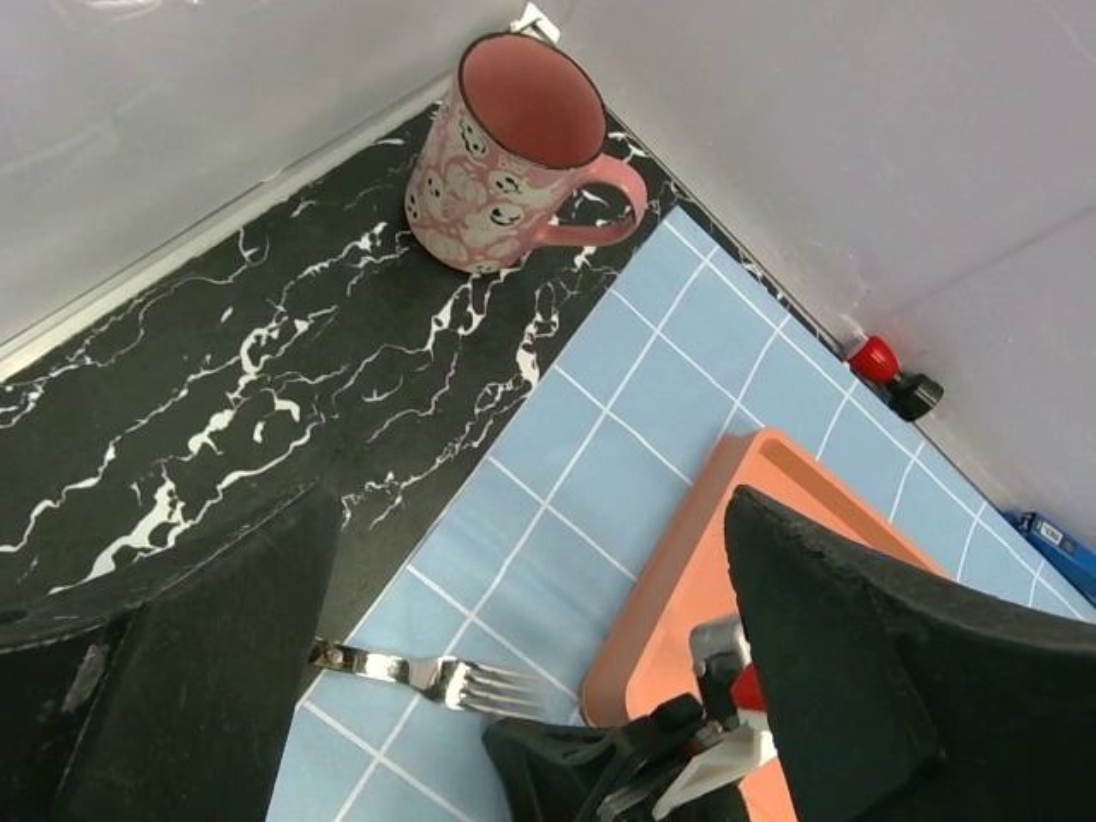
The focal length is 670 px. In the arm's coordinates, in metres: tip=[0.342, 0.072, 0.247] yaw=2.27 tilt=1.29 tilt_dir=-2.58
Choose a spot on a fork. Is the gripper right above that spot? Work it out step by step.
Fork: at (454, 684)
Going straight down, the gripper lands at: (340, 604)
Offset right in the picture ≈ 0.064 m
Offset up in the picture ≈ -0.038 m
Picture right, in the arm's axes = (cos(yaw), sin(yaw)) = (cos(2.27), sin(2.27)) = (-0.644, 0.765)
Picture up, in the arm's axes = (-sin(yaw), cos(yaw)) = (-0.765, -0.644)
Move = offset right × picture right + offset up × picture up = 0.064 × (-0.644, 0.765) + (-0.038) × (-0.765, -0.644) = (-0.012, 0.073) m
Goal = tip + move = (0.342, 0.072) + (-0.012, 0.073) = (0.330, 0.145) m
Distance to move = √((-0.012)² + 0.073²) = 0.074 m
Lined up (within 0.02 m)? 0.074 ≥ 0.02, so no
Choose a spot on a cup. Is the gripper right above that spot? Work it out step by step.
Cup: at (519, 129)
Going straight down, the gripper lands at: (340, 604)
Offset right in the picture ≈ 0.052 m
Offset up in the picture ≈ 0.249 m
Picture right, in the arm's axes = (cos(yaw), sin(yaw)) = (cos(2.27), sin(2.27)) = (-0.644, 0.765)
Picture up, in the arm's axes = (-sin(yaw), cos(yaw)) = (-0.765, -0.644)
Move = offset right × picture right + offset up × picture up = 0.052 × (-0.644, 0.765) + 0.249 × (-0.765, -0.644) = (-0.224, -0.121) m
Goal = tip + move = (0.342, 0.072) + (-0.224, -0.121) = (0.118, -0.049) m
Distance to move = √((-0.224)² + (-0.121)²) = 0.255 m
Lined up (within 0.02 m)? 0.255 ≥ 0.02, so no
